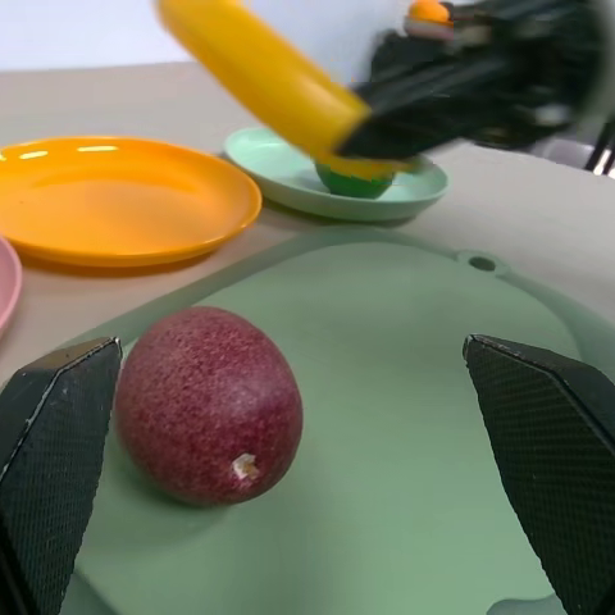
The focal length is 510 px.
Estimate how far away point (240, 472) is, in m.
0.144
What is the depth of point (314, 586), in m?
0.145
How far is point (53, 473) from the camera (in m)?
0.070
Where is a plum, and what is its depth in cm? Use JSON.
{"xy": [206, 405], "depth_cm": 14.0}
